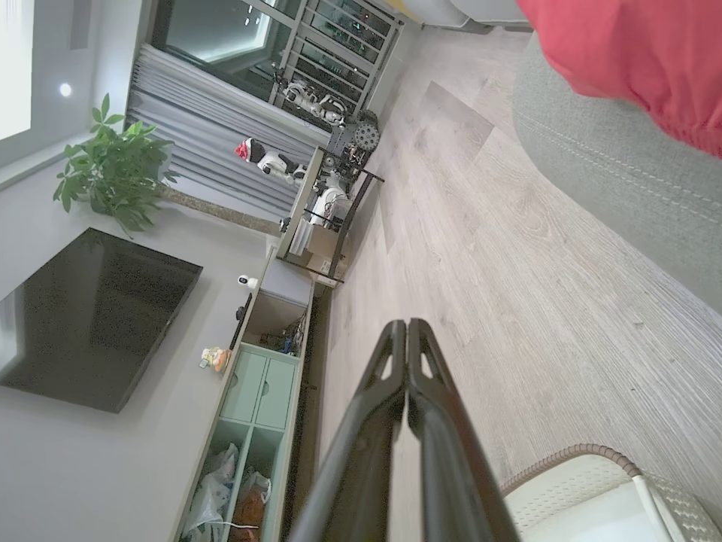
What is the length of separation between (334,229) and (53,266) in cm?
164.6

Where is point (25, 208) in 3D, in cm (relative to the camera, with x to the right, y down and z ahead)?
(-222.8, -42.0, 271.9)

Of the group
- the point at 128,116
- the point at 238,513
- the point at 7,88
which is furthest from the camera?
the point at 128,116

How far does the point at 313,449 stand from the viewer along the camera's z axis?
1861 millimetres

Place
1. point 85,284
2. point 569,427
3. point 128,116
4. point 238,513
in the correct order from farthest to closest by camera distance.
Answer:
point 128,116 → point 85,284 → point 238,513 → point 569,427

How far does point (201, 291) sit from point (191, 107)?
2015mm

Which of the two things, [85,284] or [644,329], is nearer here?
[644,329]

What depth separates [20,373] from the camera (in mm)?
1796

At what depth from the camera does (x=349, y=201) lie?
10.639 ft

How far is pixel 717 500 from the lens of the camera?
1.165ft

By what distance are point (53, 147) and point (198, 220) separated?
129.9cm

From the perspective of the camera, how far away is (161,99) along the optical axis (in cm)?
365.5

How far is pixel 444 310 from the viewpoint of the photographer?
1085 millimetres

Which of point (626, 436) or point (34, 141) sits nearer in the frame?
point (626, 436)

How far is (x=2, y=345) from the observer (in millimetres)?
1873

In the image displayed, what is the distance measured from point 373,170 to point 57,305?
210.1 cm

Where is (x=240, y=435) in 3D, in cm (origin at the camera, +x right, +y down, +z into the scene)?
(-52.3, 72.3, 172.3)

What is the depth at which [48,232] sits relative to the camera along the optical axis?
2.627 meters

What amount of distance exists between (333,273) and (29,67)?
8.512 ft

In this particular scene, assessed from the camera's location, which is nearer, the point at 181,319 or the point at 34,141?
the point at 181,319

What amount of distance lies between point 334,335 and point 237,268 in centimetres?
111.1

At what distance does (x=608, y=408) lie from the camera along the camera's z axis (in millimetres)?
512

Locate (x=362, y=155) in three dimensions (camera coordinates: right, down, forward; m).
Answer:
(0.024, -1.048, 3.463)
